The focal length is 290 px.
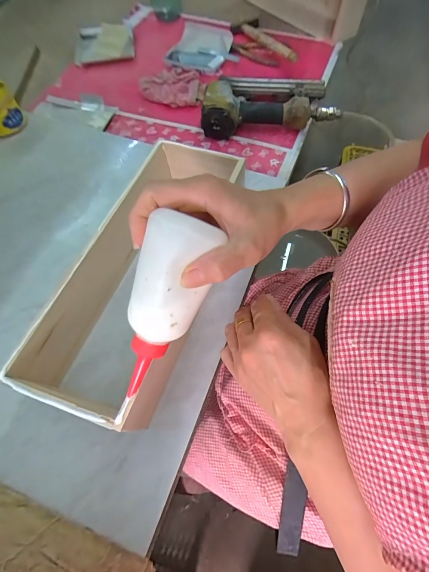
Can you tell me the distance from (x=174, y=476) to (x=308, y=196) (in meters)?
0.313

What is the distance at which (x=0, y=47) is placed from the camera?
2.625 feet

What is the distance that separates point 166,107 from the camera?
1.930 feet

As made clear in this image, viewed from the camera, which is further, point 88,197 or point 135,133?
point 135,133

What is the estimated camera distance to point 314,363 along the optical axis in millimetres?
245

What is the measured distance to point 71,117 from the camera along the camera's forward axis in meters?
0.595

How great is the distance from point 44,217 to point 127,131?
0.250 meters

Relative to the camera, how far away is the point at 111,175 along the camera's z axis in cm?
47.7

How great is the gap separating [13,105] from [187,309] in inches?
22.46

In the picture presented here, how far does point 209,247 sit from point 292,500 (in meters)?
0.296

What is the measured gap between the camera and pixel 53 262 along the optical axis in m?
0.422

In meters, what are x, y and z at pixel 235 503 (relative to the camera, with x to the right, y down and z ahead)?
(0.030, 0.294, 0.389)

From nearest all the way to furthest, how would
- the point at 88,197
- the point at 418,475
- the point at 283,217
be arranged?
the point at 418,475, the point at 283,217, the point at 88,197

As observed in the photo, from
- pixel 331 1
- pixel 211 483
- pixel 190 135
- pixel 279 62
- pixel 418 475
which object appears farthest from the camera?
pixel 331 1

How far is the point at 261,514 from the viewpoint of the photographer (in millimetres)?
366

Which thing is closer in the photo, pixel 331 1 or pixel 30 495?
pixel 30 495

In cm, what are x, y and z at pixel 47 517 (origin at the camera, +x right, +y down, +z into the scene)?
(-15.5, 21.7, 28.4)

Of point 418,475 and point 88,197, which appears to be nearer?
point 418,475

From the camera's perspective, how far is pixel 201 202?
21.4cm

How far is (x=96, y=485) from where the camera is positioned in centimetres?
30.3

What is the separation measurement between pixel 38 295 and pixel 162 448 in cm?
25.6

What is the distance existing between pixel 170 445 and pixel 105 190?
14.92 inches

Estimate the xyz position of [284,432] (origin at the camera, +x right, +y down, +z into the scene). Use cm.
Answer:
(6.3, 12.9, 24.9)
